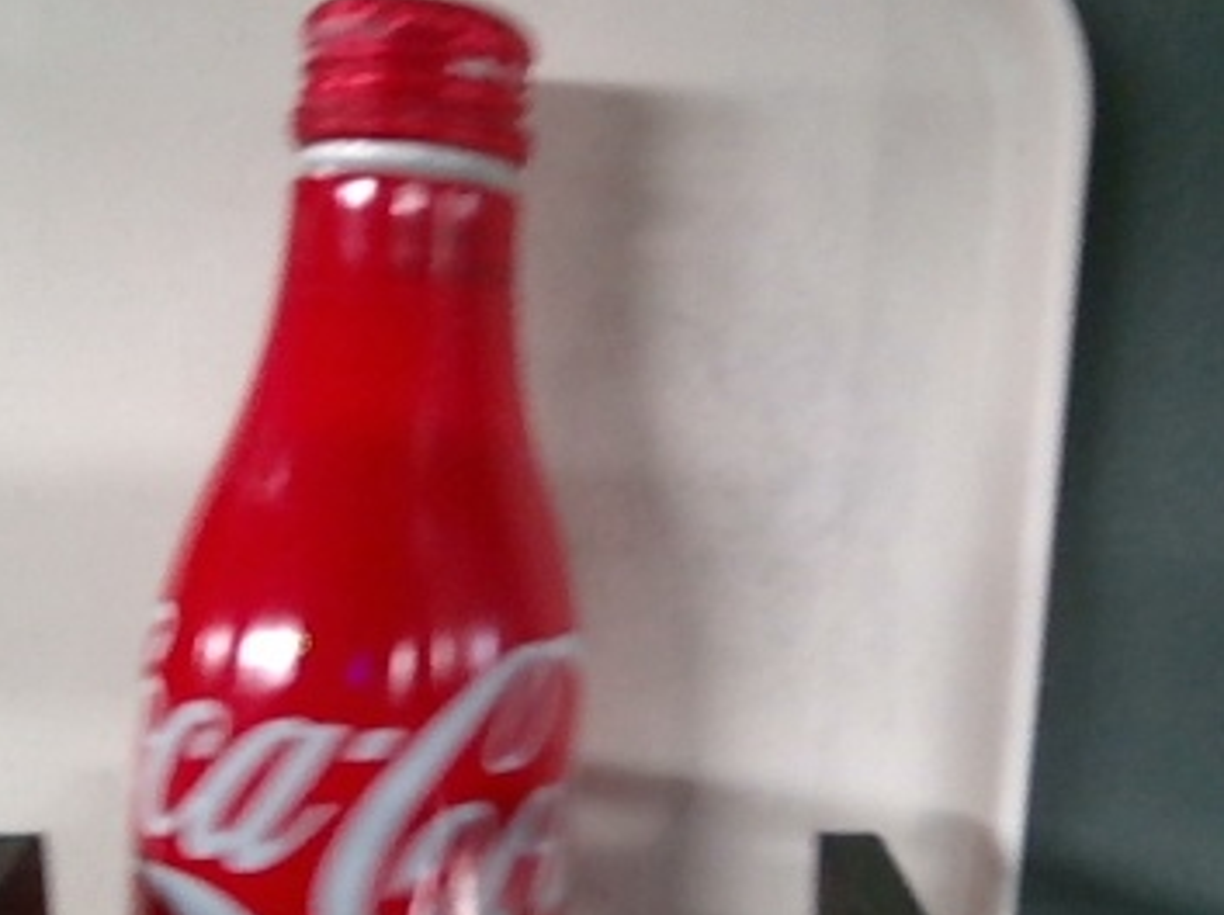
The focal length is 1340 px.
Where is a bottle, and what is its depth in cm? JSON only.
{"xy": [358, 729], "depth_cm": 13.9}
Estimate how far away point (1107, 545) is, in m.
0.172
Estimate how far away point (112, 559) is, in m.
0.205
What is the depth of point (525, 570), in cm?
15.3
